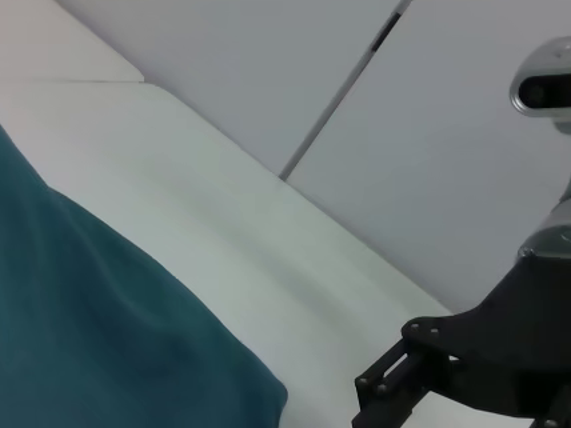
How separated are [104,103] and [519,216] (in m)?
0.41

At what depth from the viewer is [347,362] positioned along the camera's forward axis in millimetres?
583

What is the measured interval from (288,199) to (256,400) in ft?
1.30

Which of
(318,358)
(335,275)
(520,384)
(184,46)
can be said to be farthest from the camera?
(184,46)

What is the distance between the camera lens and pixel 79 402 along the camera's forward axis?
1.204ft

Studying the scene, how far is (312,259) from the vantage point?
0.72m

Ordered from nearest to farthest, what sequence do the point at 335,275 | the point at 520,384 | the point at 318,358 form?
the point at 520,384, the point at 318,358, the point at 335,275

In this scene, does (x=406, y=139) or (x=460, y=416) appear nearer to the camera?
(x=460, y=416)

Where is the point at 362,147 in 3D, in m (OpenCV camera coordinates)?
(0.078, -0.068, 0.839)

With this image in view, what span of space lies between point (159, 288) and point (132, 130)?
0.927ft

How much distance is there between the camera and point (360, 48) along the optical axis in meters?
0.82

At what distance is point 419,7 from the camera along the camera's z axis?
0.79 metres

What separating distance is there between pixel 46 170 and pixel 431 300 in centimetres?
42.8

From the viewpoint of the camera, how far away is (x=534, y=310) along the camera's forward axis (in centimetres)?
36.1

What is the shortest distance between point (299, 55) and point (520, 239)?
0.28m

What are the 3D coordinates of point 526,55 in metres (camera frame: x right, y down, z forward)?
(0.218, -0.144, 0.767)

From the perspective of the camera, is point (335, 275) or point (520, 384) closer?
point (520, 384)

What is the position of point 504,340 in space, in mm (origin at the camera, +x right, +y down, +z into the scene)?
(90, 52, 342)

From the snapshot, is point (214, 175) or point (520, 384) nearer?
point (520, 384)

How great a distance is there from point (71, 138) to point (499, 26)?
40.6cm

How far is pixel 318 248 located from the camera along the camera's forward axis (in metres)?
0.75

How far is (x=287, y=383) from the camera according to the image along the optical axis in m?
0.51

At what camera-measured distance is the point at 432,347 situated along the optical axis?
345mm
